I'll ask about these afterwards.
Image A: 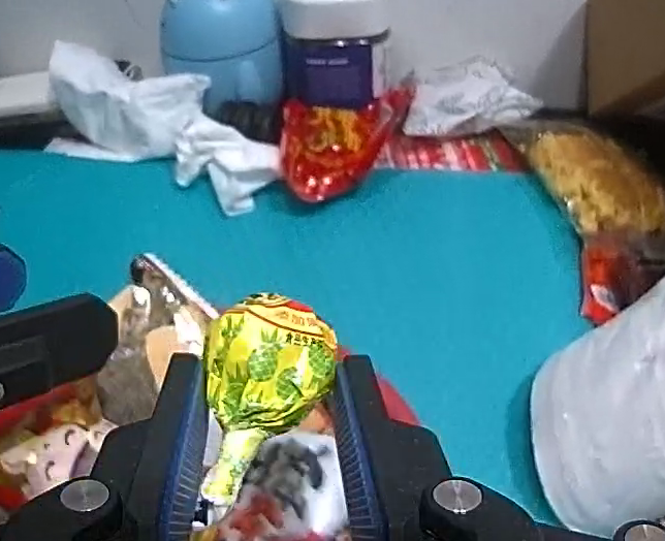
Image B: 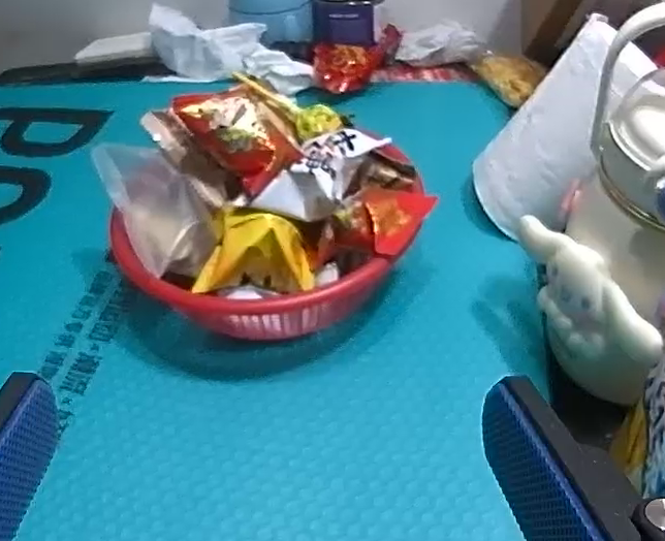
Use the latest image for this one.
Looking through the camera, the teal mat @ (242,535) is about 26.8 centimetres away.
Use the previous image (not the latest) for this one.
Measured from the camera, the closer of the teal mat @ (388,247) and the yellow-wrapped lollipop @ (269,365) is the yellow-wrapped lollipop.
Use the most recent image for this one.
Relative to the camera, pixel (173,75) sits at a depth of 60.8 centimetres.
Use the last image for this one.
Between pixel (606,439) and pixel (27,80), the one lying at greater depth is pixel (27,80).
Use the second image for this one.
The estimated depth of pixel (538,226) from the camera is 29.2 centimetres.
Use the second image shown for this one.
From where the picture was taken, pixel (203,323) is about 32.7 centimetres away.
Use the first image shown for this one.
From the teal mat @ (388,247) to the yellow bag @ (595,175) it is 12.2 centimetres.
